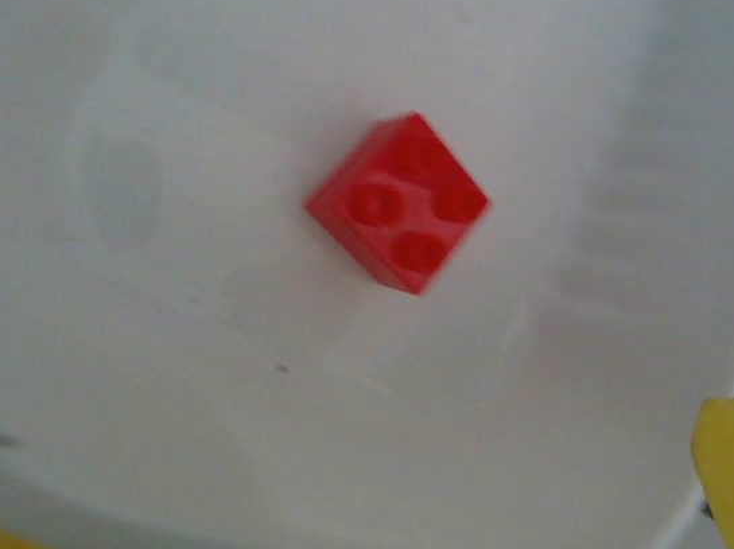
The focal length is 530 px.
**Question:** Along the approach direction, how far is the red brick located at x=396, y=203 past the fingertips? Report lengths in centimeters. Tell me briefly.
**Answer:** 5.2 cm in the pointing direction.

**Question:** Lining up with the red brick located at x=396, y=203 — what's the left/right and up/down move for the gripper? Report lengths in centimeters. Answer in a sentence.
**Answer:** Move the gripper 0.7 cm to the left and 2.1 cm up.

